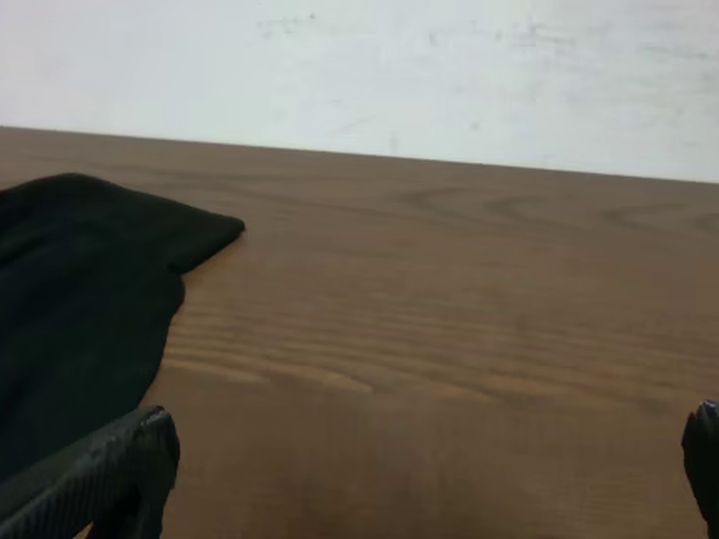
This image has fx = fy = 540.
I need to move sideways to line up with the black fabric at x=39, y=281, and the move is 0.274 m to the left.
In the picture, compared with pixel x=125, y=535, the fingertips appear higher.
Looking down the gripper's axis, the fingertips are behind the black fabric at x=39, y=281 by 0.250 m.
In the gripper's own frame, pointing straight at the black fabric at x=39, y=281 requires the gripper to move down.
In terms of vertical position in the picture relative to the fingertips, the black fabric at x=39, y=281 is further up.
